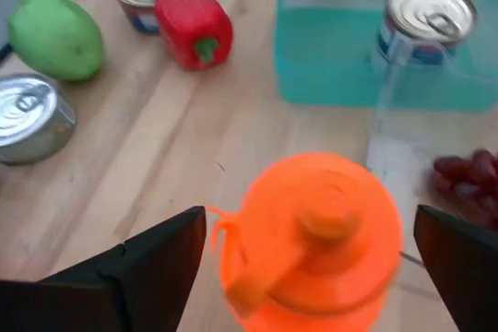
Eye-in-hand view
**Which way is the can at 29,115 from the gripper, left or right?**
left

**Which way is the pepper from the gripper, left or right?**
left

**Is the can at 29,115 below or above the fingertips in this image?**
Above

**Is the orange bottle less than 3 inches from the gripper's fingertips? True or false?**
True

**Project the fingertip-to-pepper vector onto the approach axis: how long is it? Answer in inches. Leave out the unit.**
9.1

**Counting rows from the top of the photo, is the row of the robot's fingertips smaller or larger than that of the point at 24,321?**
Smaller

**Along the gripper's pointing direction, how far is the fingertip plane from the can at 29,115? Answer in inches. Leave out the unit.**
6.9

